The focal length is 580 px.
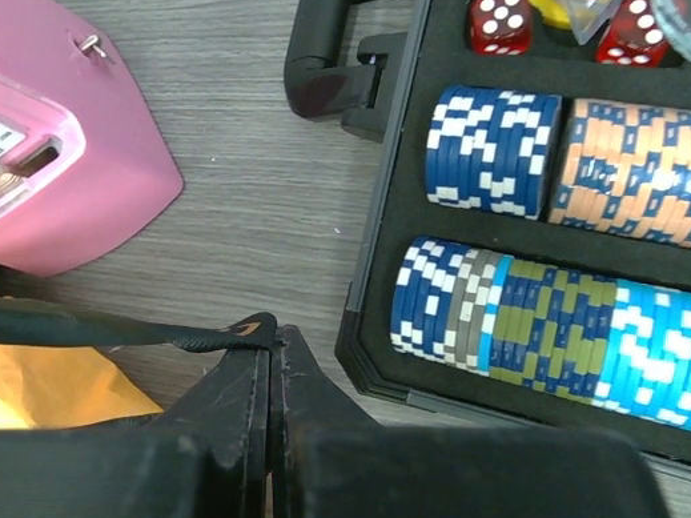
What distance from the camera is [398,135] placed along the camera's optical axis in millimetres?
202

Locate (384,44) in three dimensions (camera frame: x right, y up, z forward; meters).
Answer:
(0.013, 0.076, 0.209)

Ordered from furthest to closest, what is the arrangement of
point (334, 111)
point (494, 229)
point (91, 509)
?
point (334, 111) > point (494, 229) > point (91, 509)

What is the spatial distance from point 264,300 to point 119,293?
7.5cm

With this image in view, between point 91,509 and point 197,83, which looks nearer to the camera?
point 91,509

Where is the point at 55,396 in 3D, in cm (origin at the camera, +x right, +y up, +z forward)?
(-10.6, -5.0, 19.9)

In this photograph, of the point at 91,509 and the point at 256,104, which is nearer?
the point at 91,509

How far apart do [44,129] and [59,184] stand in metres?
0.02

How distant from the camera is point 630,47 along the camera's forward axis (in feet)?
0.61

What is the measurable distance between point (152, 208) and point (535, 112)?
0.17 m

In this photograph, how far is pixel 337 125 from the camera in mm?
261

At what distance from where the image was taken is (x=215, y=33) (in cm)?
27.6

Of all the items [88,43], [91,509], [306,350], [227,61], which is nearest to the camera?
[91,509]

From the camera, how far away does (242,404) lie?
8.9 cm

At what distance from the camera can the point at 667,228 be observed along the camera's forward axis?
6.94 inches

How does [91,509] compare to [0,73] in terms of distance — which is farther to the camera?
[0,73]

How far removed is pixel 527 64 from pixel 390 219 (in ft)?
0.22

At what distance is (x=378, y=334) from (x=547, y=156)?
7.7 cm

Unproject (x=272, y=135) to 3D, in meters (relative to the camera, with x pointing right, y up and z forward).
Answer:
(-0.035, 0.057, 0.266)

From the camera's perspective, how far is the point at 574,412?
0.18 meters

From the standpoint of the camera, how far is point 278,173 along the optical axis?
0.864 feet

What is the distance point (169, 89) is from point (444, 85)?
0.477 ft

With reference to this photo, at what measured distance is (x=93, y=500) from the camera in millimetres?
30
